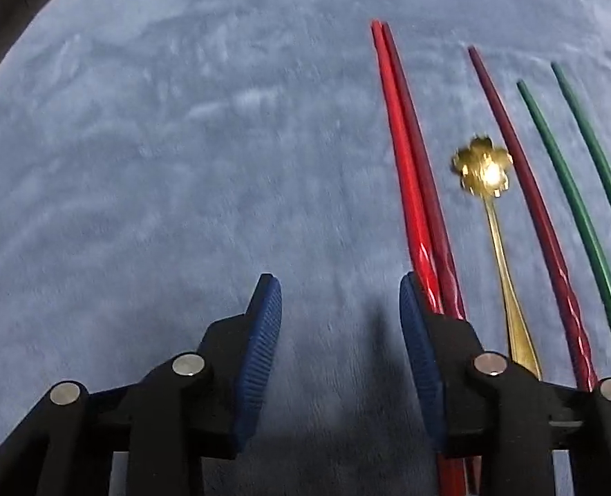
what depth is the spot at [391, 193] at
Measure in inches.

around 7.0 in

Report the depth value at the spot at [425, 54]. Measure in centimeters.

around 21.4 cm

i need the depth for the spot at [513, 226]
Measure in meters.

around 0.172 m

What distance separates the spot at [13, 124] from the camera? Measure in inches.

around 7.5 in

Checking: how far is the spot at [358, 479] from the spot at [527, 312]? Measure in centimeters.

around 9.3 cm

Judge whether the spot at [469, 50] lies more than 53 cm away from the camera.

no

